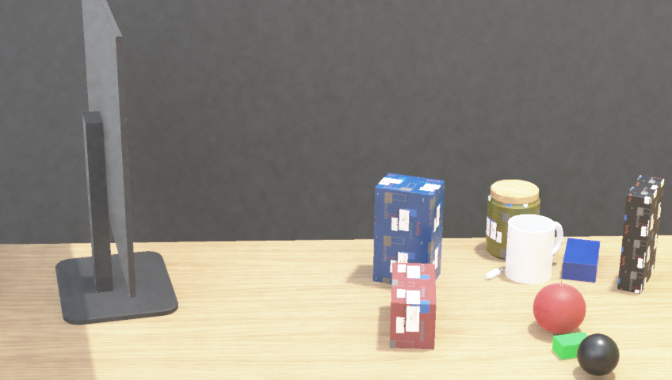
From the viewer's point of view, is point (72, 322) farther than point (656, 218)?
No

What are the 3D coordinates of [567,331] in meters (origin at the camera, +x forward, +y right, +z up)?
(1.810, 0.330, -0.202)

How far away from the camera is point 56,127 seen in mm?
2305

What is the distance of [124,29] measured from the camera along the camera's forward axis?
224.5cm

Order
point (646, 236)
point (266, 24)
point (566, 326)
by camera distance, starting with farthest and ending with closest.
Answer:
1. point (266, 24)
2. point (646, 236)
3. point (566, 326)

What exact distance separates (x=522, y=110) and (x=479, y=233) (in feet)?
0.839

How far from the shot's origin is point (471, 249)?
82.90 inches

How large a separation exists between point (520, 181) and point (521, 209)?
0.238 ft

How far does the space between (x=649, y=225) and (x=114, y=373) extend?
2.708 ft

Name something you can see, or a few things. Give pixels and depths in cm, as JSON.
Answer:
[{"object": "box", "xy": [407, 223], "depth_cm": 193.3}, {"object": "monitor", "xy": [109, 198], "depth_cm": 184.8}]

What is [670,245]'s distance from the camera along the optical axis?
6.995 feet

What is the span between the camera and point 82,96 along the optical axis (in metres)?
2.286

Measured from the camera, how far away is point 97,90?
75.08 inches

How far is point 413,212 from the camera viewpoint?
1923 mm

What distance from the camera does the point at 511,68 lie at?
90.99 inches

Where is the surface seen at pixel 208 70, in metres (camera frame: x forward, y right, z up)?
(2.281, -0.229, 0.215)

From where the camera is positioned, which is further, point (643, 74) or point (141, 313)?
point (643, 74)

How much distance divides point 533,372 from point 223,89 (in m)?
0.857
